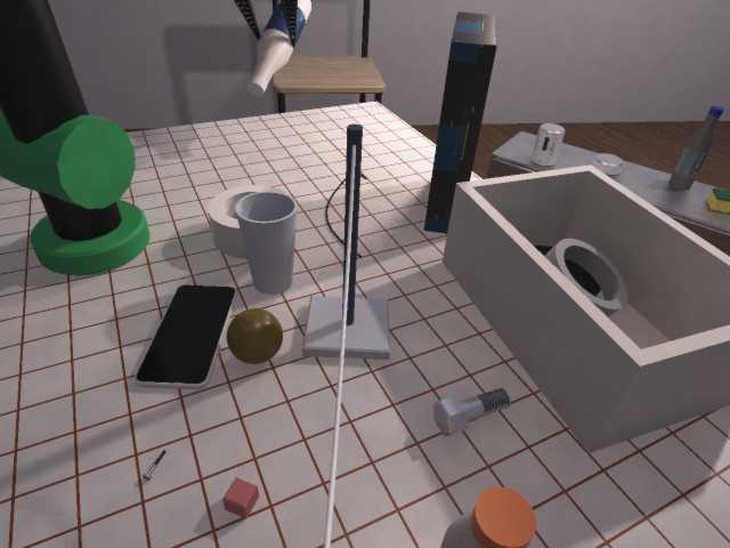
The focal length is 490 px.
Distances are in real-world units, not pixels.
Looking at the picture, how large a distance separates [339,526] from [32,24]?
0.533 m

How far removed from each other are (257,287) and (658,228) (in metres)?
0.469

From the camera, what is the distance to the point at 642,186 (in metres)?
1.442

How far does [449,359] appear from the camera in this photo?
1.749 ft

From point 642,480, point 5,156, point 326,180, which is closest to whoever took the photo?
point 642,480

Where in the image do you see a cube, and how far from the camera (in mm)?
(241,498), 384 mm

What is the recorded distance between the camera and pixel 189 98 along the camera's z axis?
255.0cm

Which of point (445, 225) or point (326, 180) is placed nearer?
point (445, 225)

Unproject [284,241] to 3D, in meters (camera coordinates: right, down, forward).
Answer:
(-0.090, -0.036, 0.553)

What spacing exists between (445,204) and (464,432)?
338mm

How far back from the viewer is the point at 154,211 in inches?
28.87

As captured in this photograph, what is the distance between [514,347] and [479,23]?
16.59 inches

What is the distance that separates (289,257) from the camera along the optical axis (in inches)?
22.70

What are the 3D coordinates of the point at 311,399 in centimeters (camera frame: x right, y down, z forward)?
(-5.2, 12.2, 48.4)

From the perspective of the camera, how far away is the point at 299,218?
738 mm

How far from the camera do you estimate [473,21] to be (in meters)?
0.653

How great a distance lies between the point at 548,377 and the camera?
1.604 feet

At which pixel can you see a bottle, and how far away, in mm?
(276, 46), 862 mm

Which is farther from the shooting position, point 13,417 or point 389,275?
point 389,275

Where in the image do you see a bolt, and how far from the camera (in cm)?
(471, 409), 45.4 cm
